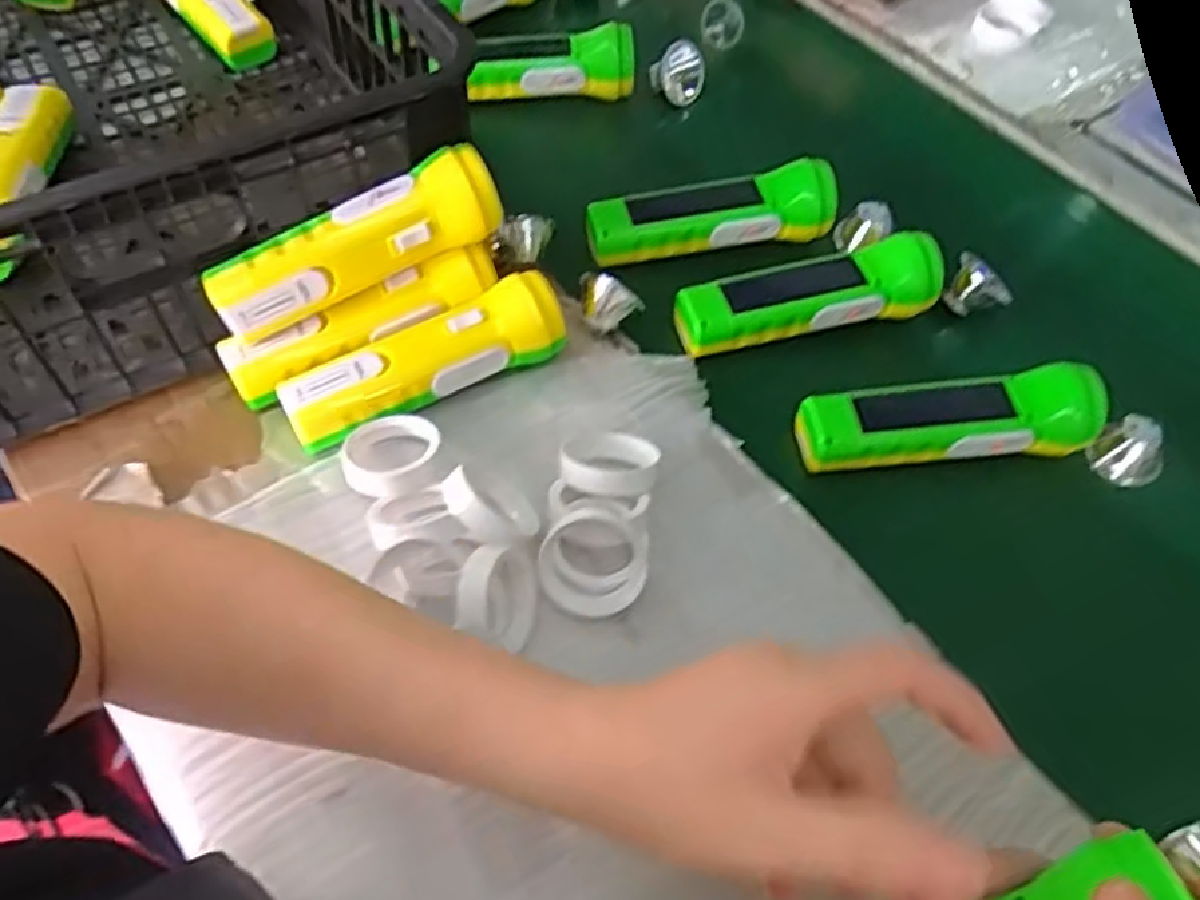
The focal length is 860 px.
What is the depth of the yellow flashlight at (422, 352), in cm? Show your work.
Edges: (292, 429), (560, 302)
Real size ≈ 17.1 cm
Size in the image = √((560 - 292)² + (429 - 302)²) = 297 px
Distance from the camera = focal length · real size / size in the image = 860 · 17.1 / 297 = 49.5 cm
